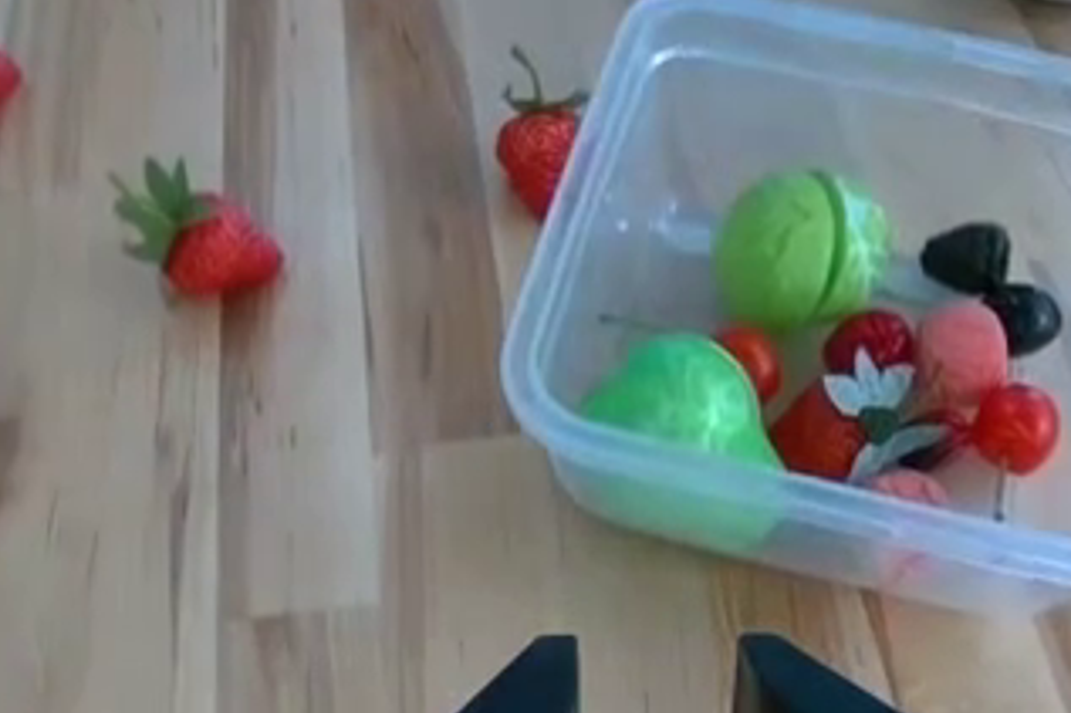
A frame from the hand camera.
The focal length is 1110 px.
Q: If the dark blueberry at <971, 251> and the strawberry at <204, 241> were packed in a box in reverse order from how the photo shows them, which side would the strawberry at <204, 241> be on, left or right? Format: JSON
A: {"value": "right"}
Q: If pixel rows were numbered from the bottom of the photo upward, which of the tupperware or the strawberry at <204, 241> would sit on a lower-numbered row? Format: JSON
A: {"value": "the tupperware"}
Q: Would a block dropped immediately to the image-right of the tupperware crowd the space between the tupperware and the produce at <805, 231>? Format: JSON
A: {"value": "no"}
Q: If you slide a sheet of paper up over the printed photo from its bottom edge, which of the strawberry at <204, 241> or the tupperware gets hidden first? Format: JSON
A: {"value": "the tupperware"}
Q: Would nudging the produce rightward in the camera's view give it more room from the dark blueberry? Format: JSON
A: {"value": "no"}
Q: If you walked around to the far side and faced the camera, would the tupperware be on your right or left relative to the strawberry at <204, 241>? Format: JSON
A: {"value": "left"}
